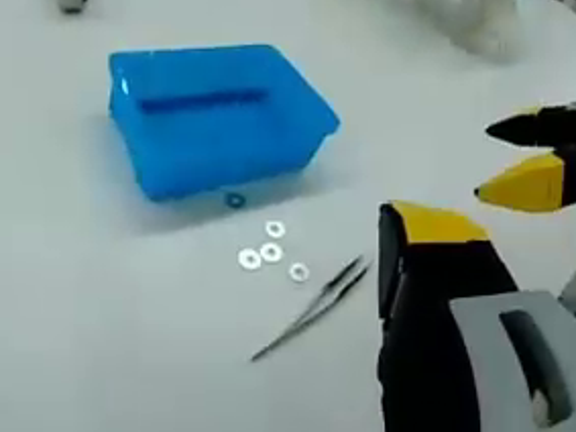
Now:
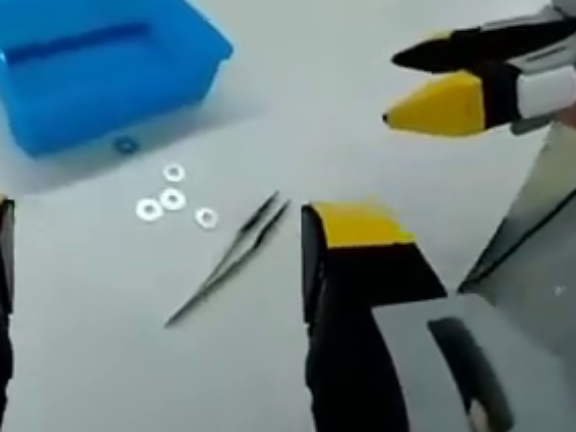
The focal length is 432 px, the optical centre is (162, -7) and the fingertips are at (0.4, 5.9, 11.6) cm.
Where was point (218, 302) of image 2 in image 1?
[299, 345]
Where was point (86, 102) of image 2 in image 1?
[210, 160]
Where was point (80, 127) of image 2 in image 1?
[198, 180]
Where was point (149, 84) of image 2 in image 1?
[262, 148]
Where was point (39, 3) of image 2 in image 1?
[169, 63]
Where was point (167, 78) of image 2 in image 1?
[278, 145]
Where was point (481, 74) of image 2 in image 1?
[563, 156]
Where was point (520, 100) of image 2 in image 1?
out of view
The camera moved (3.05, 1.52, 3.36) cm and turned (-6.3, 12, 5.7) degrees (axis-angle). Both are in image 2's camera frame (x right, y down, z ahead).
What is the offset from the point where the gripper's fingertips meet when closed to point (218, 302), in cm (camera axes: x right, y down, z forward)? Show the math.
Match in image 1: (299, 345)
Lens distortion: too large to triangulate
Depth by eye ≈ 20.0 cm
Right of the camera ≈ 3.2 cm
Down from the camera ≈ 17.6 cm
From the fingertips = (right, down, depth) - fingertips = (3.2, 17.6, 20.0) - (0.4, 5.9, 11.6) = (2.8, 11.7, 8.4) cm
Would the fingertips close on that exact spot? no
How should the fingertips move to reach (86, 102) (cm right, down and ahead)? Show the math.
Match in image 1: (210, 160)
Lens distortion: too large to triangulate
Depth by eye ≈ 26.1 cm
Right of the camera ≈ -4.8 cm
Down from the camera ≈ 6.8 cm
From the fingertips = (right, down, depth) - fingertips = (-4.8, 6.8, 26.1) - (0.4, 5.9, 11.6) = (-5.2, 0.9, 14.5) cm
Would the fingertips close on that exact spot? no
